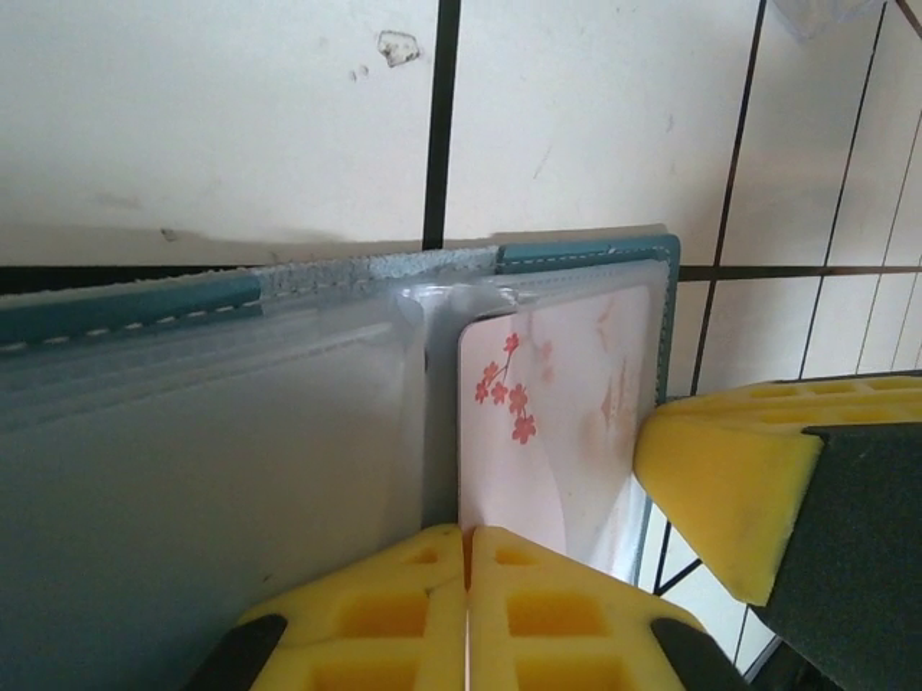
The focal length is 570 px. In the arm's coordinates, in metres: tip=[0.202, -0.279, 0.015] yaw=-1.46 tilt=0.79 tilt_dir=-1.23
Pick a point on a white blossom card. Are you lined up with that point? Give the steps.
White blossom card: at (555, 418)
Where the gripper would land if it went straight down: (441, 540)
Offset right in the picture ~ 0.026 m
Offset up in the picture ~ 0.016 m
Picture right, in the arm's axes = (cos(yaw), sin(yaw)) = (cos(-1.46), sin(-1.46)) = (0.111, -0.994)
Picture up, in the arm's axes = (-sin(yaw), cos(yaw)) = (0.994, 0.111)
Move = offset right * picture right + offset up * picture up = 0.026 * (0.111, -0.994) + 0.016 * (0.994, 0.111) = (0.019, -0.024) m
Goal = tip + move = (0.202, -0.279) + (0.019, -0.024) = (0.221, -0.303) m
Distance to move = sqrt(0.019**2 + (-0.024)**2) = 0.031 m
Lined up (within 0.02 m)? 0.031 >= 0.02, so no
